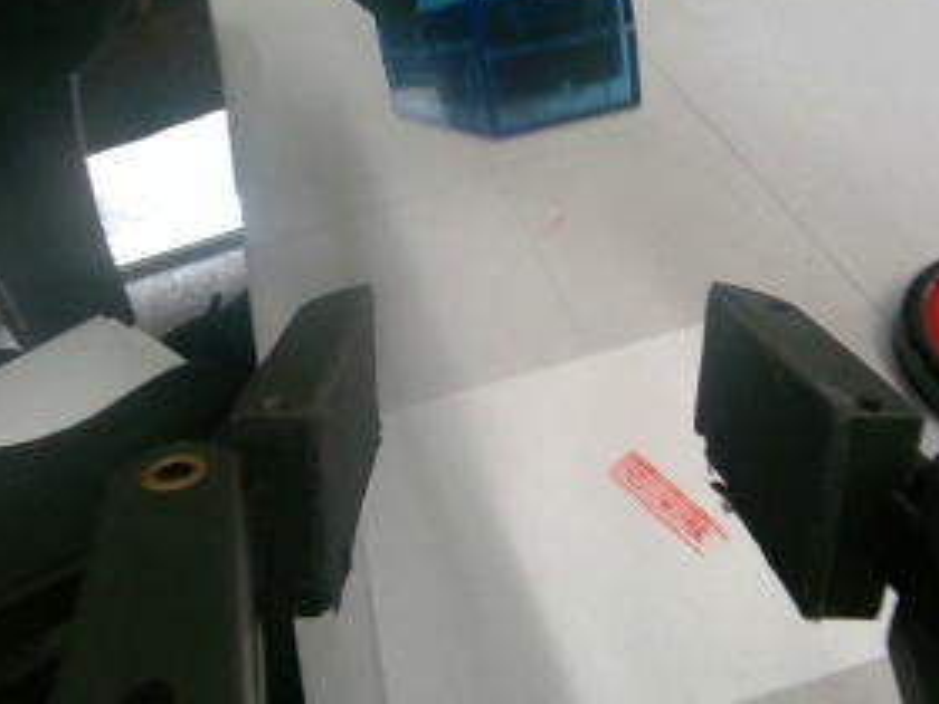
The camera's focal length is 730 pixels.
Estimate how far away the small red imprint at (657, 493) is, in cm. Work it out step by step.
Real span ~ 3.1 cm
Edges: (620, 461), (709, 538)
Span in the image = sqrt((709 - 620)**2 + (538 - 461)**2) = 118 px
Depth = focal length * real span / span in the image = 730 * 3.1 / 118 = 19.2 cm
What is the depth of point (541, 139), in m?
0.312
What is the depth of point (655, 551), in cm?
19.5
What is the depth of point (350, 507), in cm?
8.8
